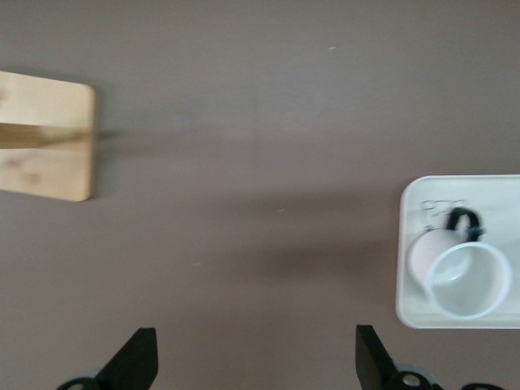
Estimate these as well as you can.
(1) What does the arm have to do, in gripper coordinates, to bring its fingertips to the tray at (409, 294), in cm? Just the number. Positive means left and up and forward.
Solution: (-19.5, -9.1, 30.9)
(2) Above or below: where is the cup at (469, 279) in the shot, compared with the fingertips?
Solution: Above.
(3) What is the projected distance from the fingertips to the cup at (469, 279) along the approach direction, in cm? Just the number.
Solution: 30.1
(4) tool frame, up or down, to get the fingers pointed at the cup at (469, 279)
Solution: down
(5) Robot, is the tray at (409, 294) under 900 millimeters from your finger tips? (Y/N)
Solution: Y.
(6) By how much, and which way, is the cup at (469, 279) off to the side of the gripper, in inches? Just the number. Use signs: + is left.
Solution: -10.8
